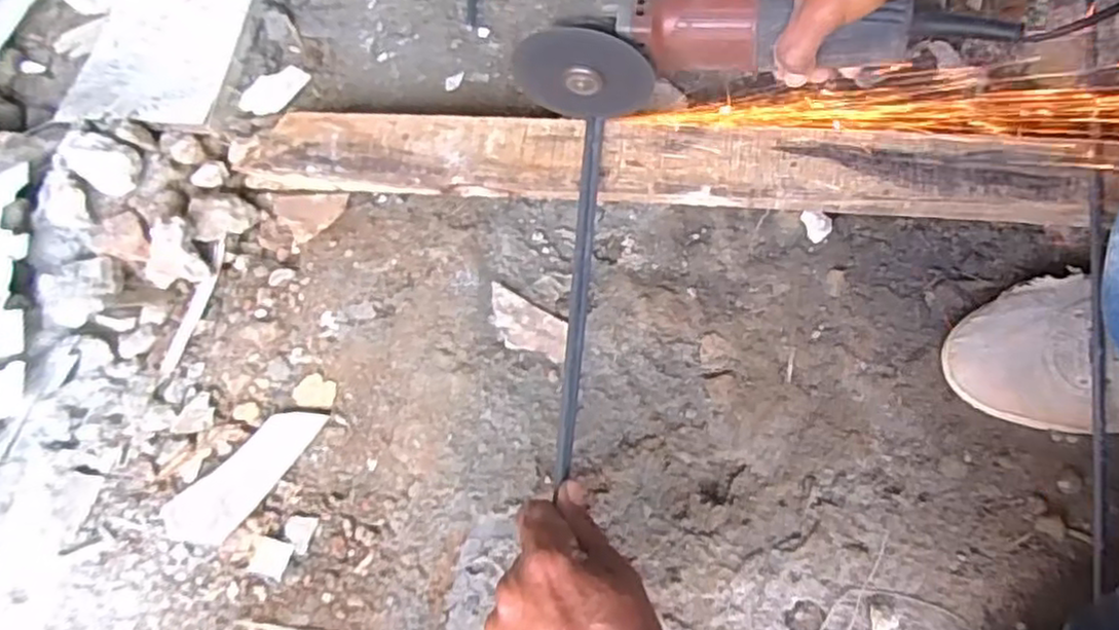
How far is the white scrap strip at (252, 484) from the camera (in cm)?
53.7
